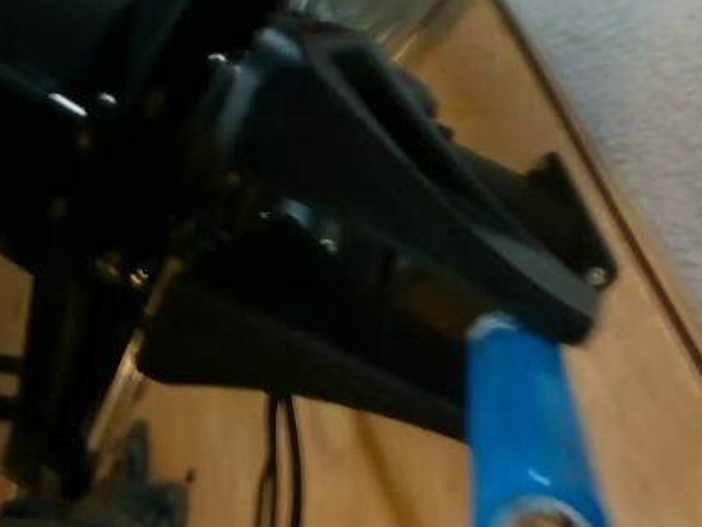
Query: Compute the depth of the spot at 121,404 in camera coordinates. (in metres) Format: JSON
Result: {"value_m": 0.208}
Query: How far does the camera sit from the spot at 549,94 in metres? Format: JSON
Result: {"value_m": 0.500}
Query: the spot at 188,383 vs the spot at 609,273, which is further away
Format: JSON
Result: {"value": "spot at 609,273"}
